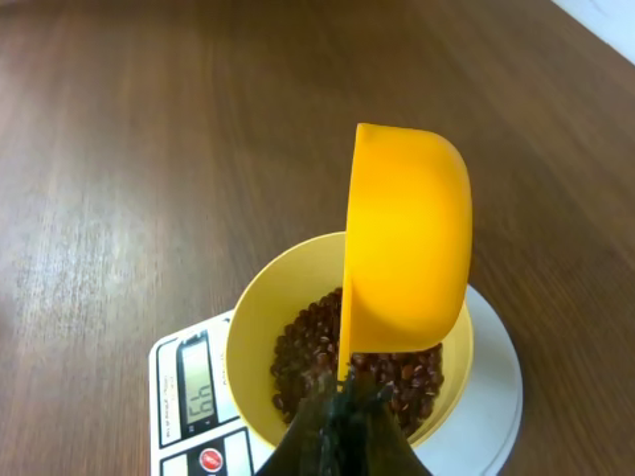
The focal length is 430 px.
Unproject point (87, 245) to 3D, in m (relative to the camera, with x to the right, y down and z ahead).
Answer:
(-0.201, 0.006, 0.392)

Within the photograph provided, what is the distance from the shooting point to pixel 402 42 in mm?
495

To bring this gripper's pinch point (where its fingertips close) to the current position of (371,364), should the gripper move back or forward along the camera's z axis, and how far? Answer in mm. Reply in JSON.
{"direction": "forward", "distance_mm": 136}

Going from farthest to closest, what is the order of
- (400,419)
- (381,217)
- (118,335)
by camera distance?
(118,335)
(400,419)
(381,217)

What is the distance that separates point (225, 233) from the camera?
37.0 cm

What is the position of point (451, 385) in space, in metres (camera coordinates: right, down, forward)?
(0.064, 0.071, 0.201)

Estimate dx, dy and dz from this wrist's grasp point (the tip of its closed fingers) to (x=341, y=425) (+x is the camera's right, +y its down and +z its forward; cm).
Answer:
(-0.3, -0.3, -2.2)

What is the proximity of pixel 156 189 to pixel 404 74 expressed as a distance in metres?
0.28

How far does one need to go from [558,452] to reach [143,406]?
0.849ft

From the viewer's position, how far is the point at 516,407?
21.7 cm

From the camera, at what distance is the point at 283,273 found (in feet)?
0.80

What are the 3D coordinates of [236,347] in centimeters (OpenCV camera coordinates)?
(-4.1, 5.5, 22.0)

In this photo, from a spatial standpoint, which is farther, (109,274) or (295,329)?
(109,274)

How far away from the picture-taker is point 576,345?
260 millimetres

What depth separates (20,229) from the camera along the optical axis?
1.385 feet

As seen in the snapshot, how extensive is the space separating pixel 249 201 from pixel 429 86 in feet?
0.73

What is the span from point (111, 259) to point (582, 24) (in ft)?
1.77

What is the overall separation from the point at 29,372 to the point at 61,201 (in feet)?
0.58

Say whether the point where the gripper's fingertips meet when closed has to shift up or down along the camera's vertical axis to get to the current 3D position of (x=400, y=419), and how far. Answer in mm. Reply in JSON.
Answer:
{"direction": "down", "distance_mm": 55}

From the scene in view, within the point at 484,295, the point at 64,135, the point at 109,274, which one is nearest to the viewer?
the point at 484,295

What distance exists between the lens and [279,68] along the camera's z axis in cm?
50.6

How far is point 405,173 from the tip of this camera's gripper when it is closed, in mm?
52

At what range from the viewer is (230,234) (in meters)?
0.37

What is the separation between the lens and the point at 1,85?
599mm

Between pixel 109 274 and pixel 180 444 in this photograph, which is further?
pixel 109 274

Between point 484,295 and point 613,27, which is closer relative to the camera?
point 484,295

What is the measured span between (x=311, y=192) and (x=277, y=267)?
6.01 inches
